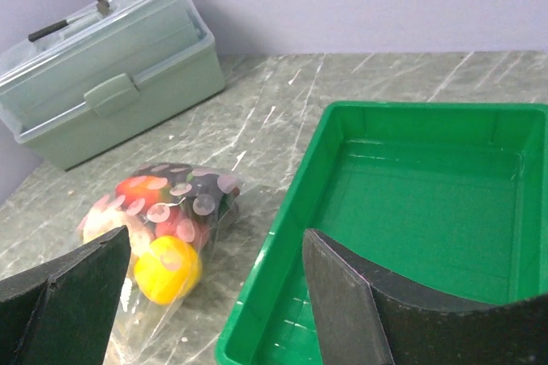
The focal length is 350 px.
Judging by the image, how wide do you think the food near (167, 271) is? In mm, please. 73mm
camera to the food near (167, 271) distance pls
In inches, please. 14.5in
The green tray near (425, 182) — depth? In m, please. 0.432m
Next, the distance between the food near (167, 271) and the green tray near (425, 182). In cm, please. 32.7cm
